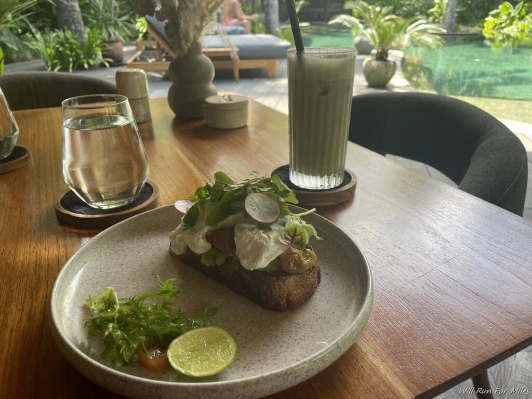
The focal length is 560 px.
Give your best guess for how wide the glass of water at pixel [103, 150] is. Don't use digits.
three inches

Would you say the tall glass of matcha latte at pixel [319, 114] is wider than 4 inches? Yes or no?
no

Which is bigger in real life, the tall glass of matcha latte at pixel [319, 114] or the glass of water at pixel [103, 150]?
the tall glass of matcha latte

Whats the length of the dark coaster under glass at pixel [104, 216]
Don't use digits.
four inches

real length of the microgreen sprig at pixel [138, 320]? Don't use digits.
four inches

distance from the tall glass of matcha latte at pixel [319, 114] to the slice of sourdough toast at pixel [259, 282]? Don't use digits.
nine inches

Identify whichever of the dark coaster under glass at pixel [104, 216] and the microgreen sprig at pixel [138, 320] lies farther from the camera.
the dark coaster under glass

